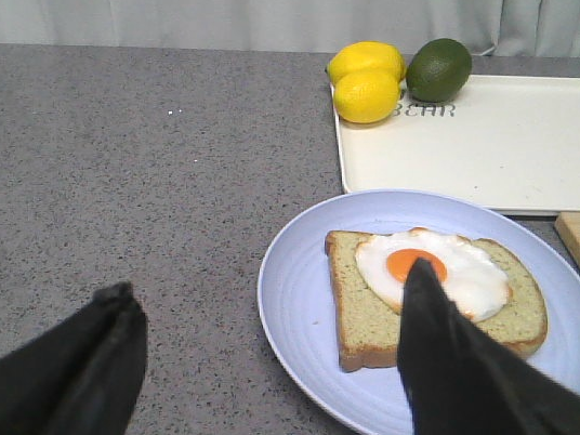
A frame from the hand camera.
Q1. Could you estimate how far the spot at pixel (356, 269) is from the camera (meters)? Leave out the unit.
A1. 0.381

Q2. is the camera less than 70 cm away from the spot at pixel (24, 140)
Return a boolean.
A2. true

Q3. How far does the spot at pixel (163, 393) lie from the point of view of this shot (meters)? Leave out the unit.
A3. 0.328

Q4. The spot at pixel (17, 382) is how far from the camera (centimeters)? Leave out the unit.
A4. 7.1

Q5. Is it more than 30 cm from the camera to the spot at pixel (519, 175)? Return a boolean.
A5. true

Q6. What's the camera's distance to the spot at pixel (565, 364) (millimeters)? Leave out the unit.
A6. 344

